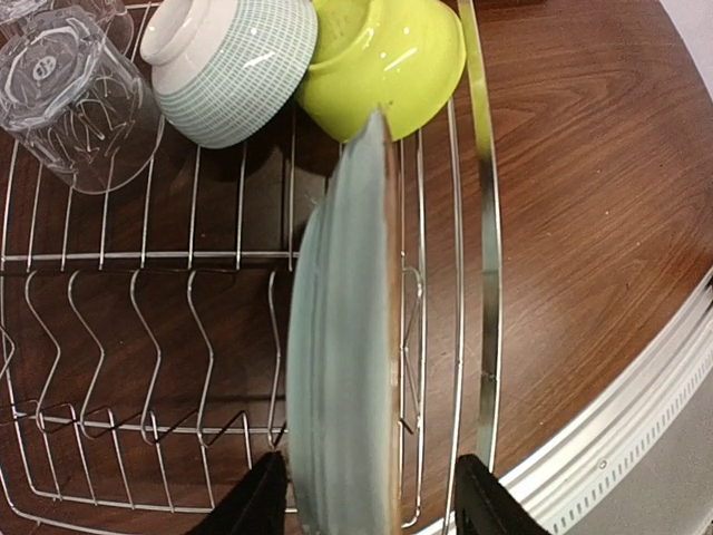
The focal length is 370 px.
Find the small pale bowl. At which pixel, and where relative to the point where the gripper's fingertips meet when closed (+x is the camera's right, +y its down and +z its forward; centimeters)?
[228,67], offset (-6.7, -15.4, 5.9)

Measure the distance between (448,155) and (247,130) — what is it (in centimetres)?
15.7

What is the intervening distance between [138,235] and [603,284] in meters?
0.391

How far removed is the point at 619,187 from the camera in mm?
319

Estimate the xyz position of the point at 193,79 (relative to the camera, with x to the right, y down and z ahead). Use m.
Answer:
(-0.084, -0.097, 0.152)

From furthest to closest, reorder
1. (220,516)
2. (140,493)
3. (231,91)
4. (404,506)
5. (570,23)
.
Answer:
(570,23) > (404,506) > (140,493) > (231,91) > (220,516)

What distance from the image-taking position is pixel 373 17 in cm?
15.2

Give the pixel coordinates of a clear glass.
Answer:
(72, 95)

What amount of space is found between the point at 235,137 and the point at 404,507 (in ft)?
0.943

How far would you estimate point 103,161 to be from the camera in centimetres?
16.4

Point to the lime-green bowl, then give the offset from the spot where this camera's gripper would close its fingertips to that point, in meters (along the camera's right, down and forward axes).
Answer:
[384, 56], offset (0.008, -0.160, 0.067)

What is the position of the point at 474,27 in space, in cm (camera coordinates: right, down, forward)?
(5.6, -12.9, 15.8)

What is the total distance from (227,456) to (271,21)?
0.267m

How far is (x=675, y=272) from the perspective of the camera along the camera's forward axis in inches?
13.45

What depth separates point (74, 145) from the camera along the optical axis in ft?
0.453

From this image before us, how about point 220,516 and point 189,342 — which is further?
point 189,342

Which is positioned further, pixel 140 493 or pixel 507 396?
pixel 507 396

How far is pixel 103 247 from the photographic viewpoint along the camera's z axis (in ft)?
0.691

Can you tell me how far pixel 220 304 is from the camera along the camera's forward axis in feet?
0.768

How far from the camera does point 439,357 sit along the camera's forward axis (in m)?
0.268
